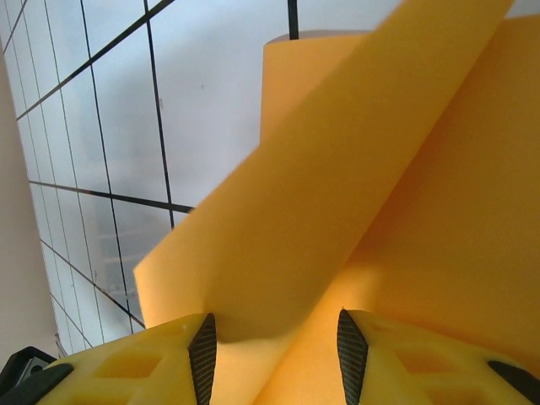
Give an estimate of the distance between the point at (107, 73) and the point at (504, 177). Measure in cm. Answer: 23.5
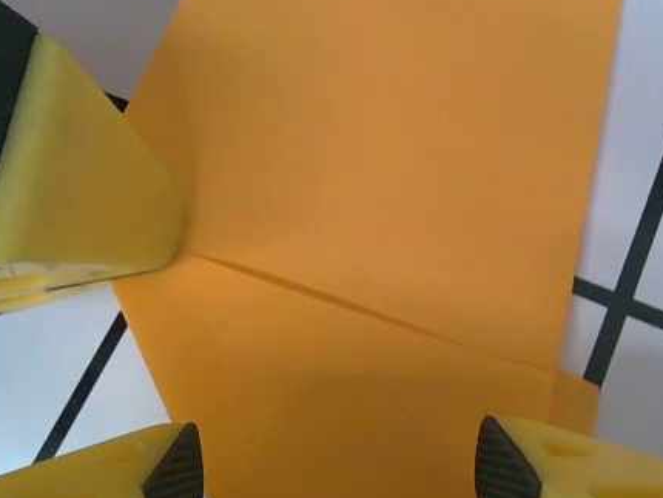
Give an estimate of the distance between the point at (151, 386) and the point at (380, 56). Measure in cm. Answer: 9.8
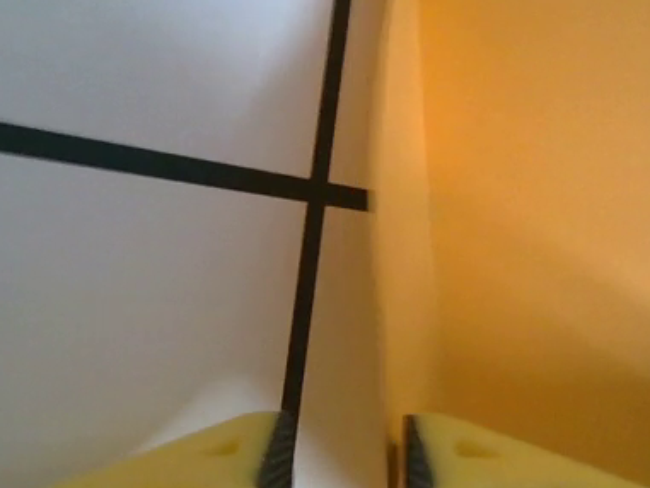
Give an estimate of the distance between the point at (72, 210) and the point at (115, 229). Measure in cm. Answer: 0.6
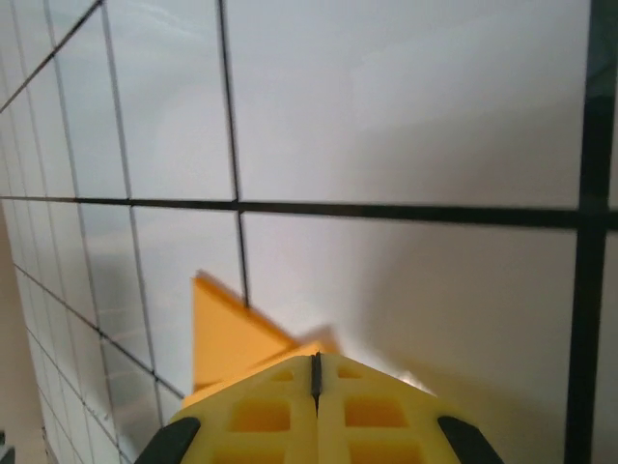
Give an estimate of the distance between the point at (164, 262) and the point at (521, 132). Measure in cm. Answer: 16.1
